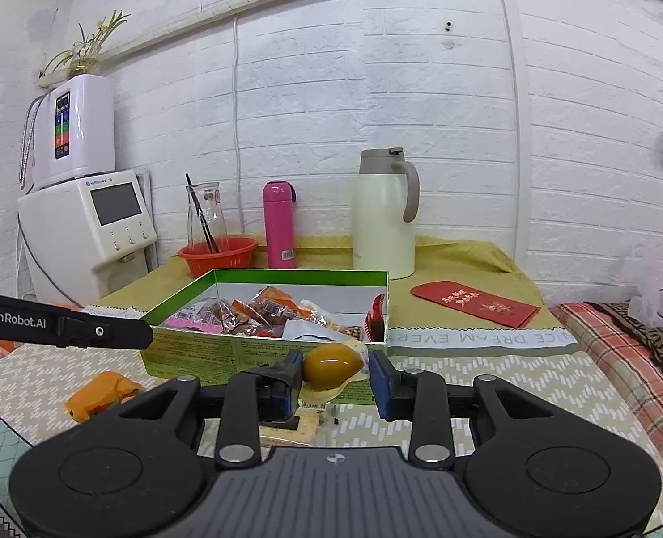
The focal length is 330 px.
Between the spot at pixel <120, 350> and the spot at pixel <340, 259>, the one lying at greater depth is the spot at pixel <340, 259>.
distance from the spot at pixel <165, 35> to the spot at pixel <359, 68> is roughly 22.5 in
From where the picture was taken, the spot at pixel <359, 68> is about 26.6 in away.
Of the spot at pixel <146, 140> and the spot at pixel <536, 112>, the one sitting further away is the spot at pixel <146, 140>.
